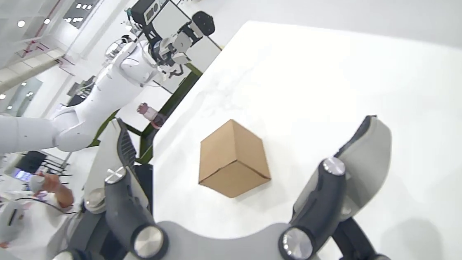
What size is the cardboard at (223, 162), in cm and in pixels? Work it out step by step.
Physical size ≈ 11.8 cm
Edges: (199, 174), (263, 144)
Size in the image = √((263 - 199)² + (174 - 144)²) = 71 px
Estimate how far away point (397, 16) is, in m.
1.012
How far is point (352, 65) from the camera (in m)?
0.302
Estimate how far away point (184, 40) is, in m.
0.449
